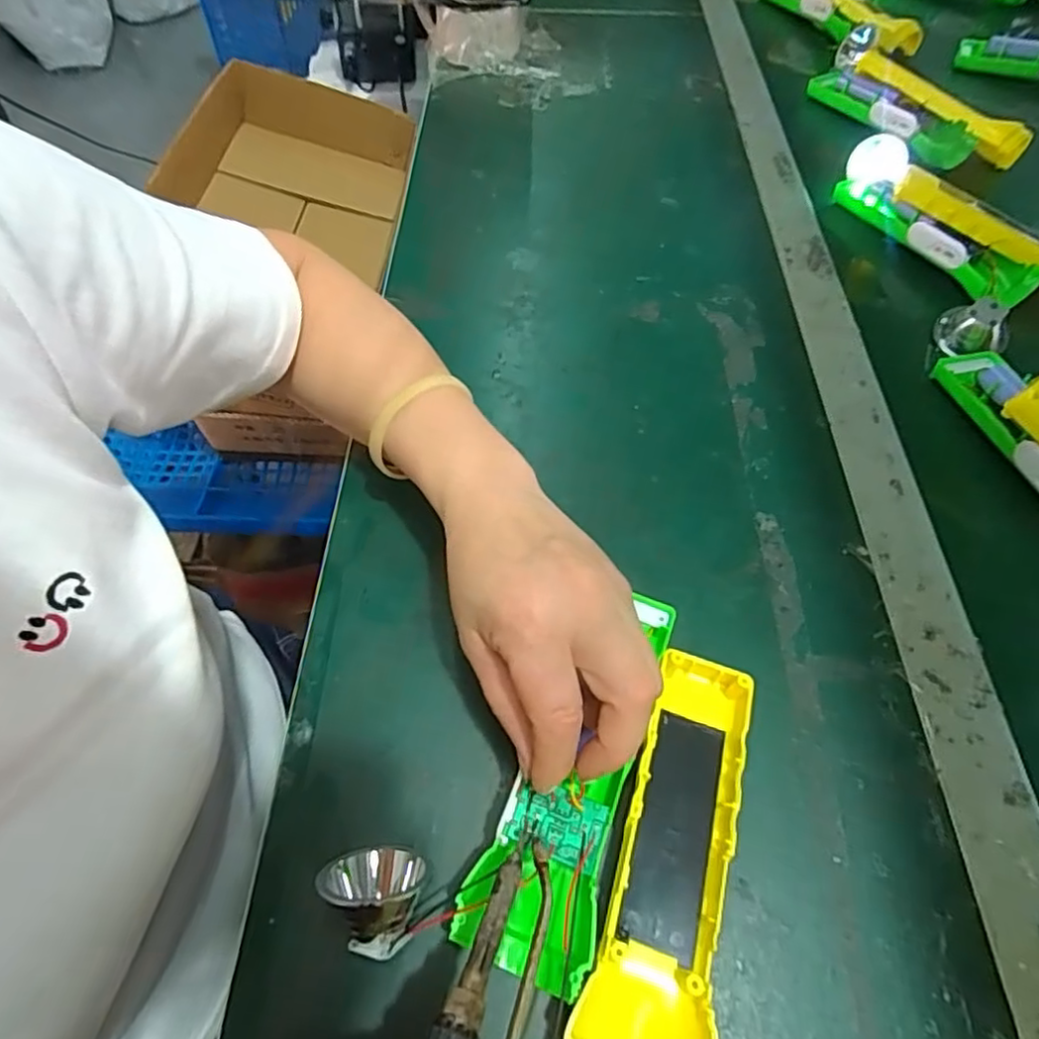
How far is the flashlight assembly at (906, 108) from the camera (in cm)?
58.5
